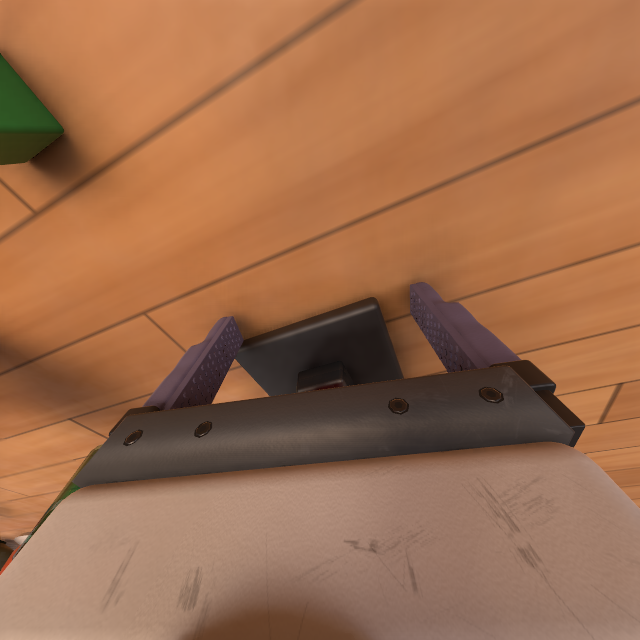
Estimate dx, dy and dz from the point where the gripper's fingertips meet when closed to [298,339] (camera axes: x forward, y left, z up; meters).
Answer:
(0.006, 0.015, -0.017)

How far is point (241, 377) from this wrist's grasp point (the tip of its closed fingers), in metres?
0.10

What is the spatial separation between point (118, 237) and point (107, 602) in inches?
5.96

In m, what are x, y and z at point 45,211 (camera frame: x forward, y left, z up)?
(0.123, 0.142, 0.056)

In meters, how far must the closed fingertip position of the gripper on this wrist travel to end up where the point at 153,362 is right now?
0.15

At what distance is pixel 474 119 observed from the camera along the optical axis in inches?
3.88

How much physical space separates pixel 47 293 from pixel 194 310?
93 mm

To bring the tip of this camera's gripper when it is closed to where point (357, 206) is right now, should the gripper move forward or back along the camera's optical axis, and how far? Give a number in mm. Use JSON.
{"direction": "back", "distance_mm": 33}

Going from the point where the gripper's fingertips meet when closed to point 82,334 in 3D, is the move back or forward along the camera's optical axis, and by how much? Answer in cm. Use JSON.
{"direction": "forward", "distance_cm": 2.3}

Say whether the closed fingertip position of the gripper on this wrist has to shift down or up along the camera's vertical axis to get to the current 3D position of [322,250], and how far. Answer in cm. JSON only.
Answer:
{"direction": "up", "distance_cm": 3.5}

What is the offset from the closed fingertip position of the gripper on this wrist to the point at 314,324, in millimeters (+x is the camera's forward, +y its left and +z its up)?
(0, 4, -7)

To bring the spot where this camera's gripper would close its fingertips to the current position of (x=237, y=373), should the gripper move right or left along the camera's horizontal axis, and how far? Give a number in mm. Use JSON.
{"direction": "left", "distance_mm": 70}

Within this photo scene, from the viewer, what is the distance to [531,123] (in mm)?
99

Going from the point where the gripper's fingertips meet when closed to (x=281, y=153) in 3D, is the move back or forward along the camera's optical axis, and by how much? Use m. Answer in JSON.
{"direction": "back", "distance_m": 0.046}

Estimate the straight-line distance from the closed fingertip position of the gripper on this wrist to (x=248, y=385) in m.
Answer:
0.10

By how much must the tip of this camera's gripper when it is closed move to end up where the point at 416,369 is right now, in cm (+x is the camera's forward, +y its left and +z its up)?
(4.1, -7.8, -4.4)

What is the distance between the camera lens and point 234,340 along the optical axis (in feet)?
0.49

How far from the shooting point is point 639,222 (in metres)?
0.12

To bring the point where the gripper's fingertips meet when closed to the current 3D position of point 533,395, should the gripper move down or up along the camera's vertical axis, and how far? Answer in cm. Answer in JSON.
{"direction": "down", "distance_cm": 2.0}

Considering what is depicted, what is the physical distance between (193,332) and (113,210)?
0.275ft
